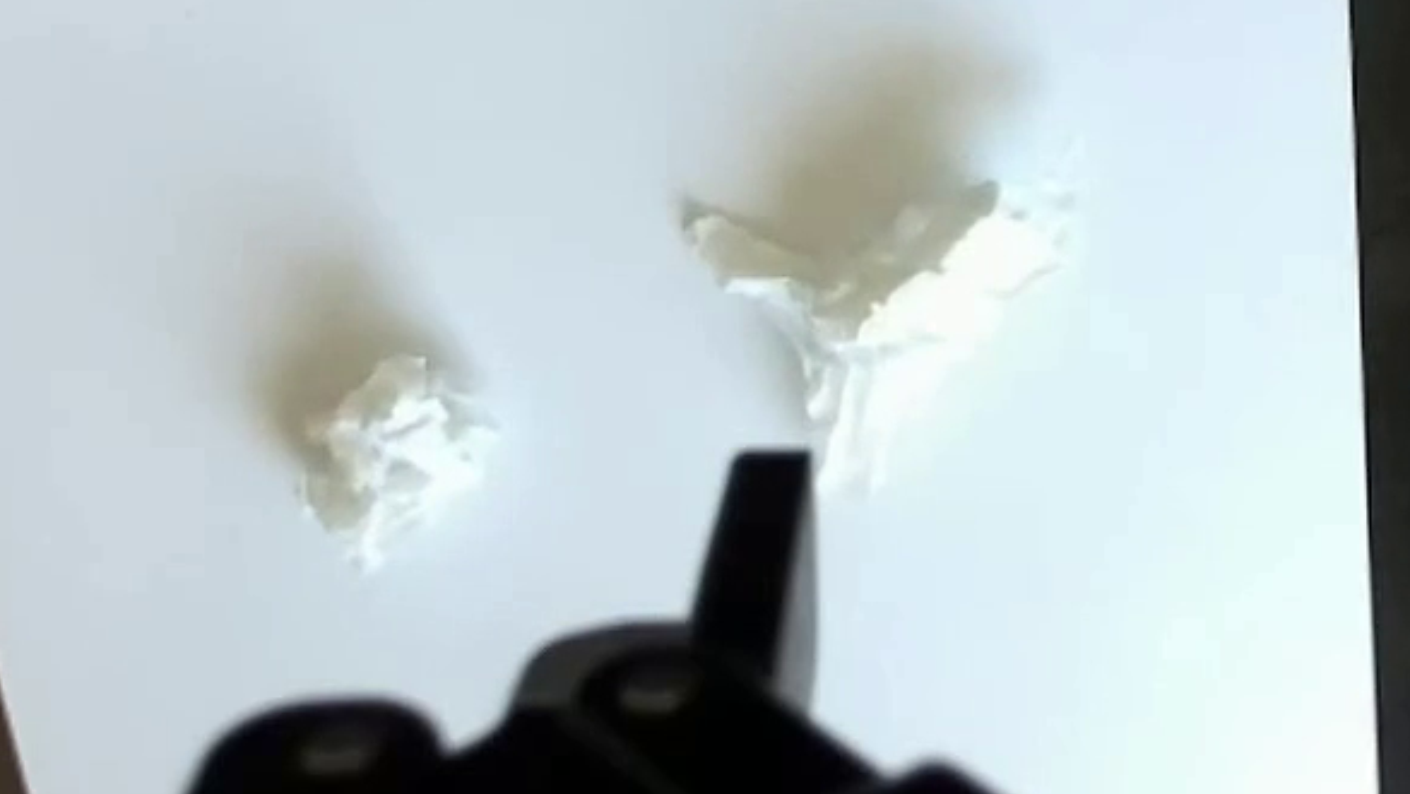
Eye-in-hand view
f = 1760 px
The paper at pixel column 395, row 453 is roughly 0.05 metres across.
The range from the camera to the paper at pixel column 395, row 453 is 0.42 metres.
